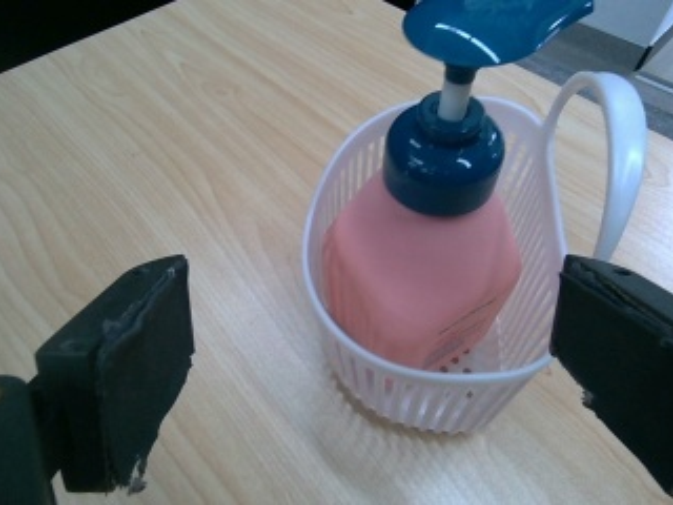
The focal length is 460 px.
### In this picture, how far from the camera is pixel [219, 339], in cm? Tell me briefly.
The camera sees pixel [219, 339] at a depth of 24.6 cm.

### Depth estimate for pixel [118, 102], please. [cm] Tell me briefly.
From the lens, pixel [118, 102] is about 36.9 cm away.

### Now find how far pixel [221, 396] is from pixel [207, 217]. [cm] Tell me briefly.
The distance from pixel [207, 217] to pixel [221, 396] is 12.0 cm.

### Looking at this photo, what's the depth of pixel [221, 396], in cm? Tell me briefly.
Looking through the camera, pixel [221, 396] is about 22.8 cm away.

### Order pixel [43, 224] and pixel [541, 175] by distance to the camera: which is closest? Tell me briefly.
Between pixel [43, 224] and pixel [541, 175], the one more in the foreground is pixel [541, 175].

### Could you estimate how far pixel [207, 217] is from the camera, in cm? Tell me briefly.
Pixel [207, 217] sits 29.7 cm from the camera.

